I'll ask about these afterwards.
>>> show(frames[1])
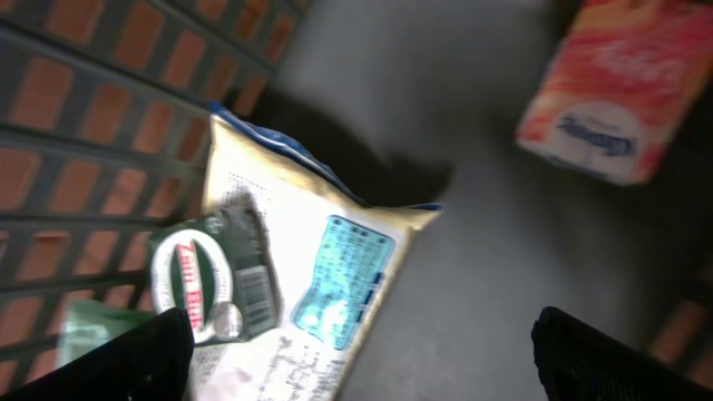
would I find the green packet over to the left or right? left
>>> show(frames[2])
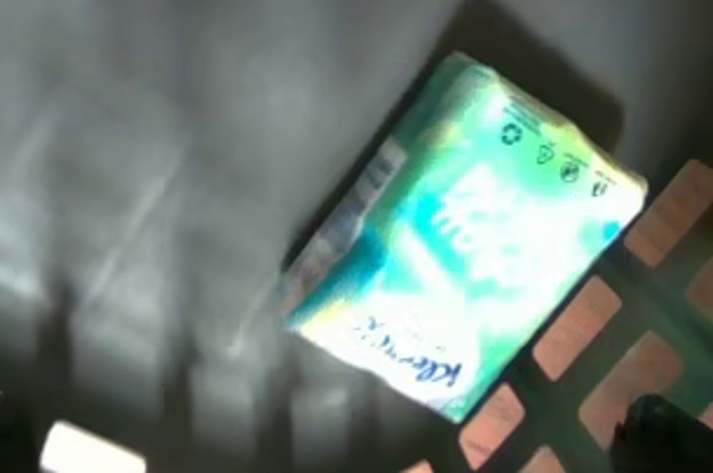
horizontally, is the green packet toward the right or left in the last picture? right
